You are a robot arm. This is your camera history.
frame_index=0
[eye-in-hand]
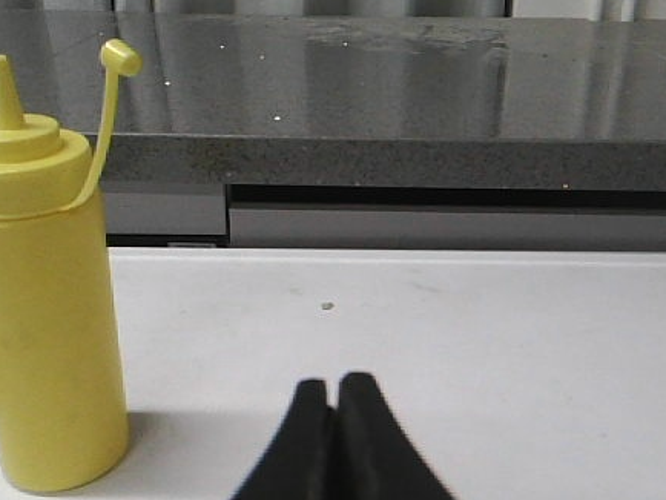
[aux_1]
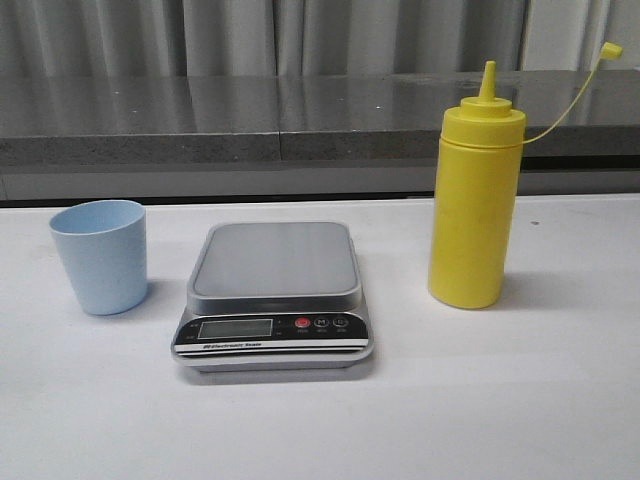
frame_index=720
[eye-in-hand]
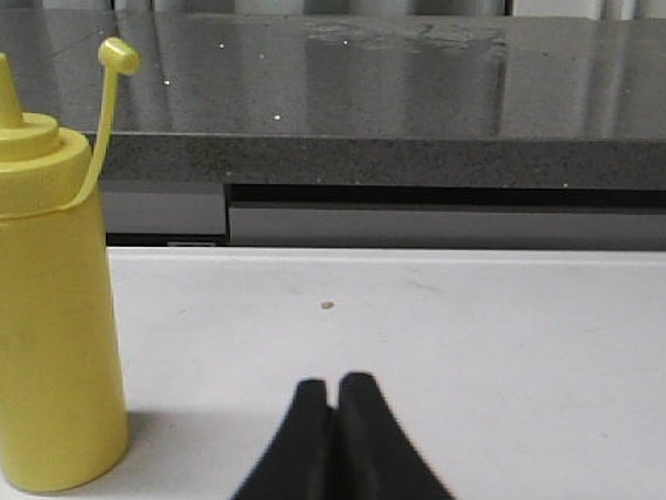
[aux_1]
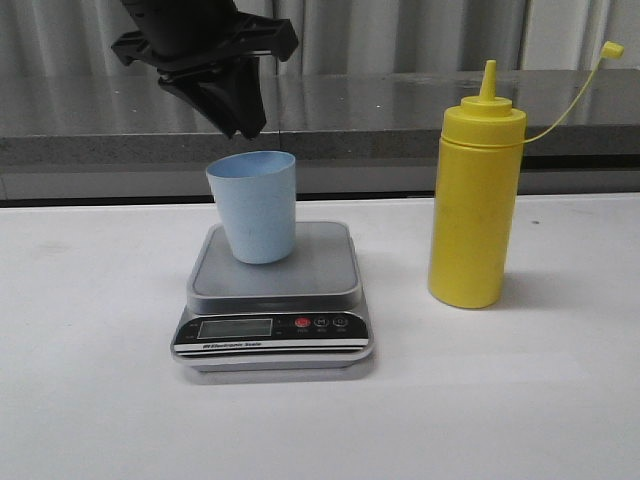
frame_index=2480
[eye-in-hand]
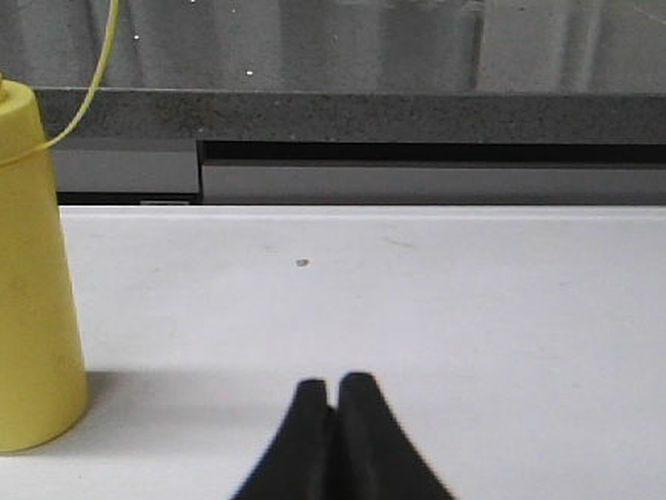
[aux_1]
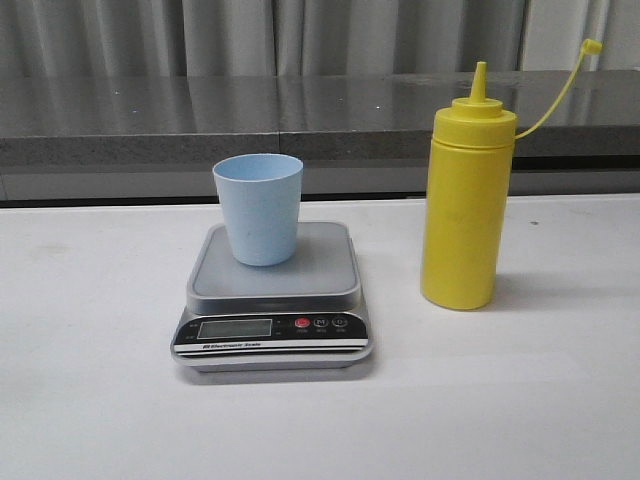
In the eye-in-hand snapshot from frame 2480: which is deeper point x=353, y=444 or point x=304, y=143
Point x=304, y=143

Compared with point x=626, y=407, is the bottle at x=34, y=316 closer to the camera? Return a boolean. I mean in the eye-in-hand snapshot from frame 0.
True

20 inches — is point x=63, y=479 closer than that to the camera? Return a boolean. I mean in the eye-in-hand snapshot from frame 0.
True

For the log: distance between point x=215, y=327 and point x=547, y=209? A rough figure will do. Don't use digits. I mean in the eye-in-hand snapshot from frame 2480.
Twelve inches

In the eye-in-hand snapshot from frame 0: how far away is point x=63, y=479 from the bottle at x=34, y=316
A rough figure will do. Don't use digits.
Four inches

